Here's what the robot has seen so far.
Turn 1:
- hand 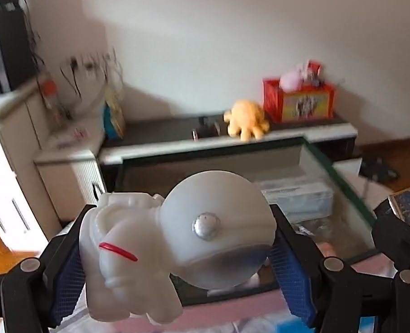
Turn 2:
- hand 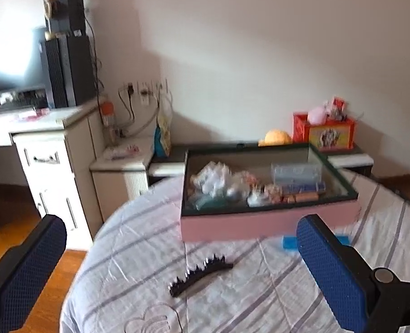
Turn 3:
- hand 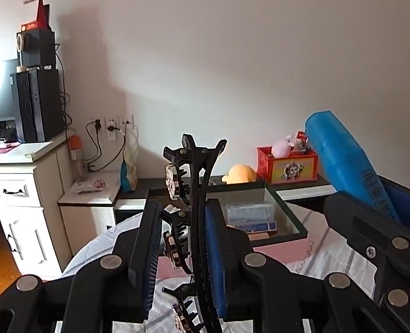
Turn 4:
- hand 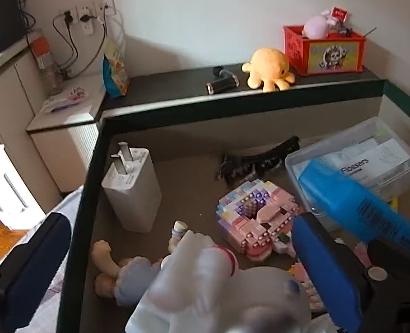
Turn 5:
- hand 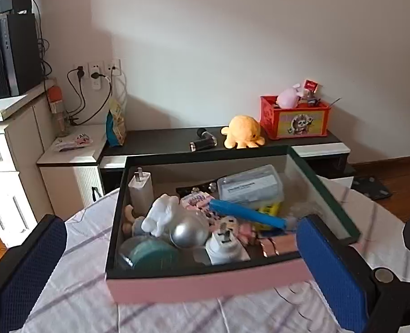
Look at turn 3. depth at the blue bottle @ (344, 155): 12 cm
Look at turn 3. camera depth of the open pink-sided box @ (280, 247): 44 cm
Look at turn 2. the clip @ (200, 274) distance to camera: 34 cm
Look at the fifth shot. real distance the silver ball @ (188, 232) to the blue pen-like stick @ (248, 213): 9 cm
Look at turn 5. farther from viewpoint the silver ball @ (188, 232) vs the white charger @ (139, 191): the white charger
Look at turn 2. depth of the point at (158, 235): 42 cm
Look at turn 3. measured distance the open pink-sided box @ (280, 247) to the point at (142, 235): 39 cm
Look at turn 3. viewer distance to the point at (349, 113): 166 cm
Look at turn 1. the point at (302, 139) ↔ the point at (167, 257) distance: 38 cm
